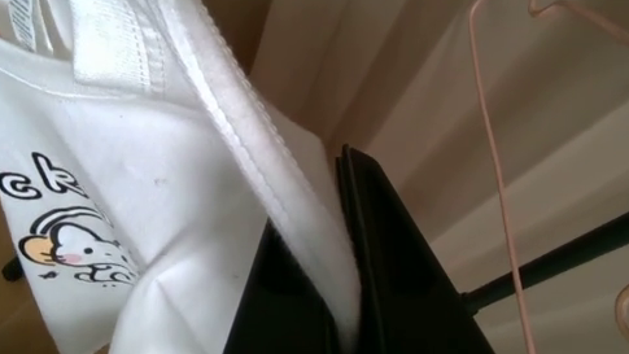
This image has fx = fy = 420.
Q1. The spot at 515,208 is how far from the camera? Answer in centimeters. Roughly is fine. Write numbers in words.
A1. sixty-seven centimetres

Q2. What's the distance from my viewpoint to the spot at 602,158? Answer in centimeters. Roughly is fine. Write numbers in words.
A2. fifty-three centimetres

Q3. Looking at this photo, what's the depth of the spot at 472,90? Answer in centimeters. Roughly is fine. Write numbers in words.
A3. fifty-eight centimetres

